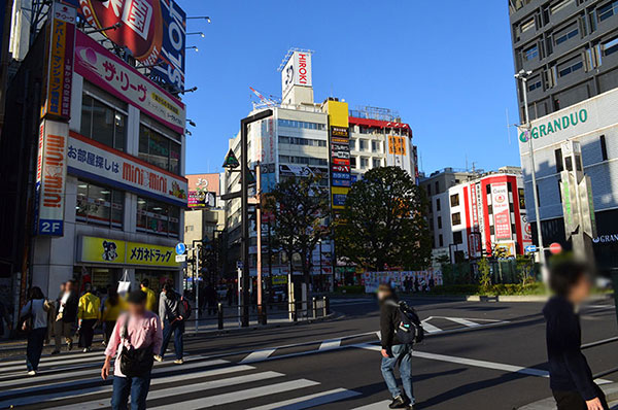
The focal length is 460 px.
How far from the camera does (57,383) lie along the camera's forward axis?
27.9ft

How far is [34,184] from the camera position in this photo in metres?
18.1

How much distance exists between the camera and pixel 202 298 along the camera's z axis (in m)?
32.6

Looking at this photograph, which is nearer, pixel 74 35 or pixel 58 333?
pixel 58 333

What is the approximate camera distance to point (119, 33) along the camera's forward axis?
25.0m

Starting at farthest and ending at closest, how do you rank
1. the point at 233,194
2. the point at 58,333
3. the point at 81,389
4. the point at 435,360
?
the point at 233,194 → the point at 58,333 → the point at 435,360 → the point at 81,389

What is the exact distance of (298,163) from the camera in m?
74.9

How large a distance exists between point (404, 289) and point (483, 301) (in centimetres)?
1456

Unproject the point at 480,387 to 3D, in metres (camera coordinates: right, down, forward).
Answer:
(2.71, 2.89, 7.25)

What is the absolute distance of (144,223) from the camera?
80.2 feet

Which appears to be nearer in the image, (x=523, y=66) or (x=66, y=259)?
(x=66, y=259)

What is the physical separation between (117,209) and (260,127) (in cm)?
5342

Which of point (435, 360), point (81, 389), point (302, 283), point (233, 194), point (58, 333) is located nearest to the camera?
point (81, 389)

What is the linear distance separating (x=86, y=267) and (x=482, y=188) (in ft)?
211

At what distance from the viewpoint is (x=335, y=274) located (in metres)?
73.4

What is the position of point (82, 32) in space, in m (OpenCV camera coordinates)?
(-10.14, -7.74, 20.59)

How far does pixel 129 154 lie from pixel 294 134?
5376cm

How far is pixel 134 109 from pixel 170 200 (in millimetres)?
5427

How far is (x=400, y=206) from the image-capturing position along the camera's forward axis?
46.9m

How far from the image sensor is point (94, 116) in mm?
21453

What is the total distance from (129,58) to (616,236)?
36507 millimetres

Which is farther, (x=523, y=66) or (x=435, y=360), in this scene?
(x=523, y=66)

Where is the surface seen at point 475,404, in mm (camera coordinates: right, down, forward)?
(2297, 2753, 6340)
